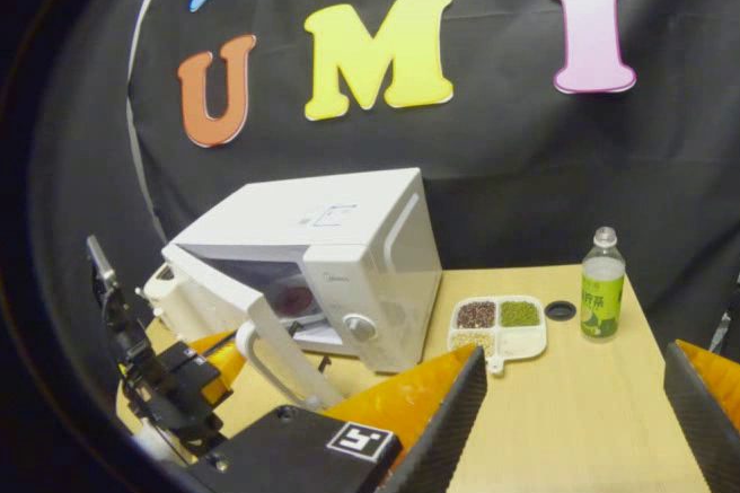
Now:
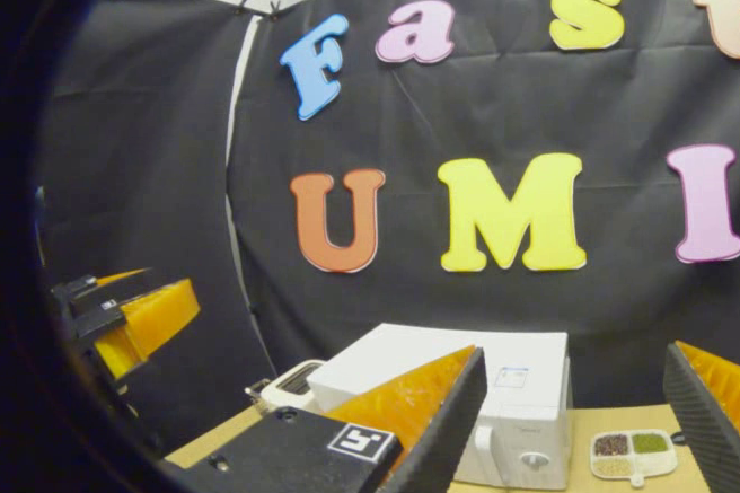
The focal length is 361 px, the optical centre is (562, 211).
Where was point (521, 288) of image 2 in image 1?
[387, 133]
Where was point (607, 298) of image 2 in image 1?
[477, 137]
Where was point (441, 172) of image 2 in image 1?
[308, 22]
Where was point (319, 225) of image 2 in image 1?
[200, 101]
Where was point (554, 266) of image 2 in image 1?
[417, 101]
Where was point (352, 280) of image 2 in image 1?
[228, 151]
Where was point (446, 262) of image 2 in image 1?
[309, 111]
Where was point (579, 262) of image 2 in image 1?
[444, 95]
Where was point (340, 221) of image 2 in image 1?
[216, 92]
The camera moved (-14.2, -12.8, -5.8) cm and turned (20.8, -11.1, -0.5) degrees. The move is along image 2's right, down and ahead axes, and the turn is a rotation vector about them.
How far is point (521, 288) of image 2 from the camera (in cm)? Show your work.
In image 1: (387, 133)
Lens distortion: too large to triangulate
Depth by eye ≈ 86.0 cm
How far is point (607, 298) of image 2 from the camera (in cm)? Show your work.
In image 1: (477, 137)
Lens distortion: too large to triangulate
Depth by eye ≈ 84.1 cm
